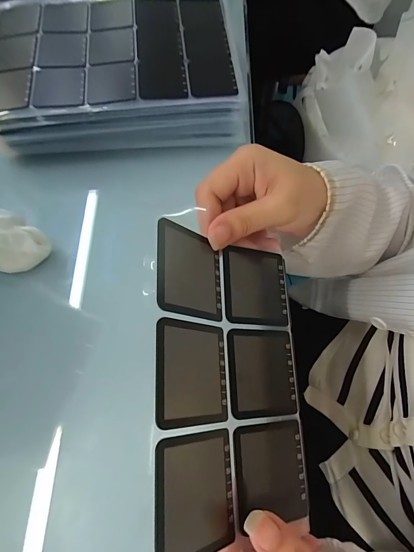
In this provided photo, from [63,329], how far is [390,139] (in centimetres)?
87.3

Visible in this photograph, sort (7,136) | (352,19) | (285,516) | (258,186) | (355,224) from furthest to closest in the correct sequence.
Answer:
(352,19), (7,136), (355,224), (258,186), (285,516)

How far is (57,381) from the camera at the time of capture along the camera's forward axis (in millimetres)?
562

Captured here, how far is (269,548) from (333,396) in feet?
0.74

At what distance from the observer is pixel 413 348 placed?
25.1cm

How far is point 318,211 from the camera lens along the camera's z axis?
0.23 meters

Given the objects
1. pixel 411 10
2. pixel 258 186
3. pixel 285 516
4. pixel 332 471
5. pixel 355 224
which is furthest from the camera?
pixel 411 10

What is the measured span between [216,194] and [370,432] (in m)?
0.27

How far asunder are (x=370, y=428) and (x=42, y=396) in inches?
20.24

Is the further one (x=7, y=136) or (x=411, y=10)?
(x=411, y=10)

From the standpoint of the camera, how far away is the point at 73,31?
0.40 meters

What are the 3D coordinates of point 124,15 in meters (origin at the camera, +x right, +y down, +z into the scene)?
(-0.091, -0.296, 0.403)

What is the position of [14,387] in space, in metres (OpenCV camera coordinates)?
(-0.297, 0.180, 0.503)

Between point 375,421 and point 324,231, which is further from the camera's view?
point 375,421

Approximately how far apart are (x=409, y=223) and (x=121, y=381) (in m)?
0.56

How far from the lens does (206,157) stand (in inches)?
15.47

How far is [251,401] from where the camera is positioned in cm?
24.5

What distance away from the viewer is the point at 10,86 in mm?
380

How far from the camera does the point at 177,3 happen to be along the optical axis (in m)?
0.42

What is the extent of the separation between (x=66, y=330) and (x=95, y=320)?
5.2 centimetres

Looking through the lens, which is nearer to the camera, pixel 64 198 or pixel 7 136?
pixel 7 136

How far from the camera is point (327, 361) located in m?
0.36

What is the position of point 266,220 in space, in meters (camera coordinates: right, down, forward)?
(0.043, -0.036, 0.215)
